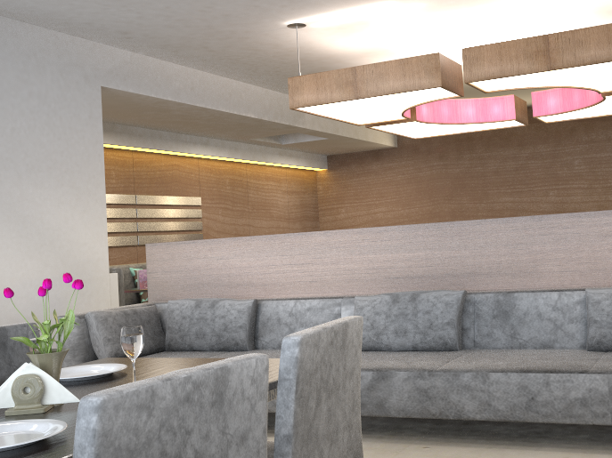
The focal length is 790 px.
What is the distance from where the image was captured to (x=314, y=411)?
165 centimetres

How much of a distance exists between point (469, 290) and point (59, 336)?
9.41ft

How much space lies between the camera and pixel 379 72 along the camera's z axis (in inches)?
205

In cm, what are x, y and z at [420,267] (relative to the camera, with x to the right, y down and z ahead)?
(64, 21, 438)

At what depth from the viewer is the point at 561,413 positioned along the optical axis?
10.6 feet

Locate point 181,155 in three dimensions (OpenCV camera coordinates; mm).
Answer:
(-1341, -802, 8593)

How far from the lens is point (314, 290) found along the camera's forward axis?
4.71m

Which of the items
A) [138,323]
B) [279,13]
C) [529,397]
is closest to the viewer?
[529,397]

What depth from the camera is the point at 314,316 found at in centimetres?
451

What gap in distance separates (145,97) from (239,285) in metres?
2.12

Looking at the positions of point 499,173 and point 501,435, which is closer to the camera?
point 501,435

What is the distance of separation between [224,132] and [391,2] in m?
3.61

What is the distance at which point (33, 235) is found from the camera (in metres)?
5.20

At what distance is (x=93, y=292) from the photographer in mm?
5622

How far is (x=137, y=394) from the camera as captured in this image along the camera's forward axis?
1100mm

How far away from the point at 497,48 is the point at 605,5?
1.22 m

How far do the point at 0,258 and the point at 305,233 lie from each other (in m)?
1.87

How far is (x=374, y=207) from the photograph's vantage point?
35.8 ft

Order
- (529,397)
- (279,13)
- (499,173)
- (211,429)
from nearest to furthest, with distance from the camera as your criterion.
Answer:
(211,429) → (529,397) → (279,13) → (499,173)

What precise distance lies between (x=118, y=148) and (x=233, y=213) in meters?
2.02

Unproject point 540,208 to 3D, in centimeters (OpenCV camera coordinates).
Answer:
(297, -26, 979)

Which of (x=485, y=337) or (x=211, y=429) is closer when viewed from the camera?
(x=211, y=429)

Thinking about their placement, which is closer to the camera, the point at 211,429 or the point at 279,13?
the point at 211,429
